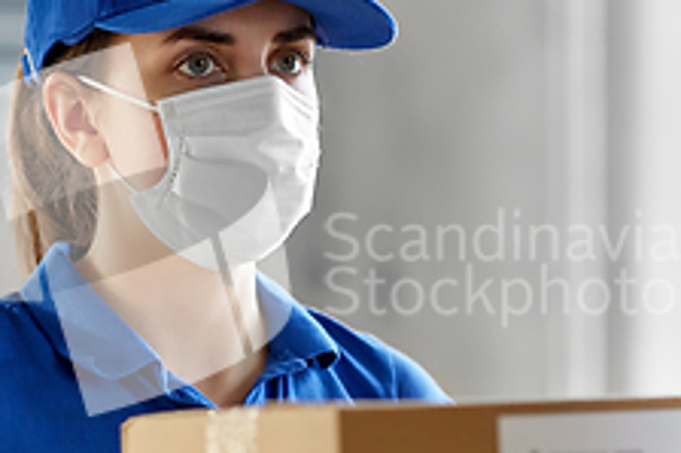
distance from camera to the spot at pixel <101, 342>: 4.8 ft.
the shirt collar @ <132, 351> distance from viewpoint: 4.8 ft.
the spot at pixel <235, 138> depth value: 4.6 ft.
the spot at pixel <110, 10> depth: 4.6 ft.
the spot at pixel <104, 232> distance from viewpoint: 4.8 ft.
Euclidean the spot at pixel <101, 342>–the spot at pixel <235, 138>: 0.6 ft.
